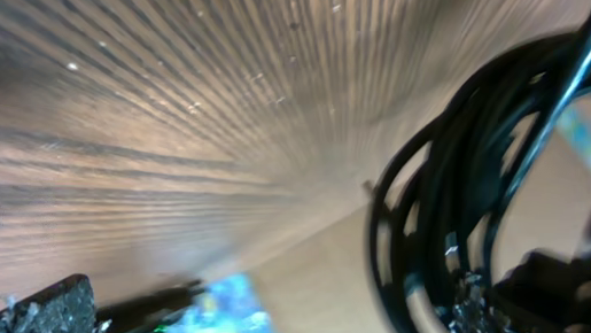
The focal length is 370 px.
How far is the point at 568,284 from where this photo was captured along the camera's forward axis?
15.8 cm

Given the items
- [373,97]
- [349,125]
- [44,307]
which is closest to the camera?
[44,307]

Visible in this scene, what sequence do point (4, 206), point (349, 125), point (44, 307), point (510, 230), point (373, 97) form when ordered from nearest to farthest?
1. point (44, 307)
2. point (4, 206)
3. point (373, 97)
4. point (349, 125)
5. point (510, 230)

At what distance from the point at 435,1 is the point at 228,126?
7.6 centimetres

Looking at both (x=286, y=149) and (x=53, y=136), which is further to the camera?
(x=286, y=149)

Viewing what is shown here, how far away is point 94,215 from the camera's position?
13.2 cm

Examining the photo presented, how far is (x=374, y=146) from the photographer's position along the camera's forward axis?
11.16 inches

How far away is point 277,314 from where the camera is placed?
0.873 meters

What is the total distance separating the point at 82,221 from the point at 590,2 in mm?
287

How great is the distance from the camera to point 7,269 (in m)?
0.136

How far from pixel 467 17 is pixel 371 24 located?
5.6 cm

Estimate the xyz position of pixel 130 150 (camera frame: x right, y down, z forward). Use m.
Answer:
(-0.047, -0.004, 0.103)

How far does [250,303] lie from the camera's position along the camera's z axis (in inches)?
34.43

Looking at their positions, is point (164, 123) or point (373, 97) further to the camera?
point (373, 97)

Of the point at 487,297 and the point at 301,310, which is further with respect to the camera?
the point at 301,310

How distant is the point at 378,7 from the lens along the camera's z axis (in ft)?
0.336

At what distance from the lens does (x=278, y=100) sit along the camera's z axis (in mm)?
123

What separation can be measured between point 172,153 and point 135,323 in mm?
306

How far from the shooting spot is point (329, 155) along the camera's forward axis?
237 mm

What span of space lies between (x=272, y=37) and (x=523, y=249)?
93.0 centimetres

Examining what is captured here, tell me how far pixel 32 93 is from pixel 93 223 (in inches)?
3.34

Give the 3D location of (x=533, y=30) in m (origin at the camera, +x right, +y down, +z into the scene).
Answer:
(0.132, -0.076, 0.211)

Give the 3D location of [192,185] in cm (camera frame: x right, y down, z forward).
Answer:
(-4.4, 0.8, 15.6)
